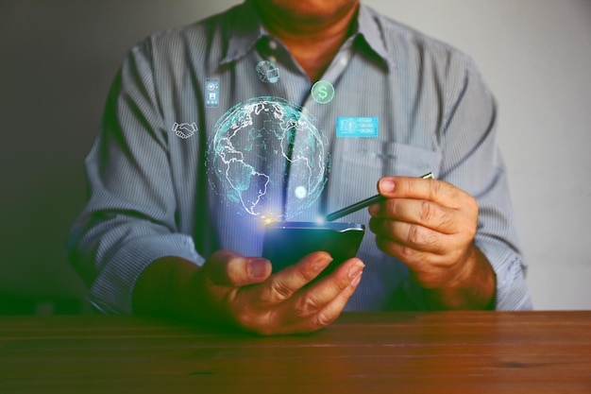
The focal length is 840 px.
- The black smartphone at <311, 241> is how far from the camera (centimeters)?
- around 83.2 cm
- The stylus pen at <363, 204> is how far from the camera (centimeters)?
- around 90.6 cm
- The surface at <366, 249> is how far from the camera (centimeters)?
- around 108.4 cm
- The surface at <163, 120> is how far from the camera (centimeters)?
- around 112.2 cm
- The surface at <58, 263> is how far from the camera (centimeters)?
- around 113.3 cm
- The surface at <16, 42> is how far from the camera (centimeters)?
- around 113.7 cm
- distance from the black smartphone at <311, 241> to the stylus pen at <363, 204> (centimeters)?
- around 10.0 cm
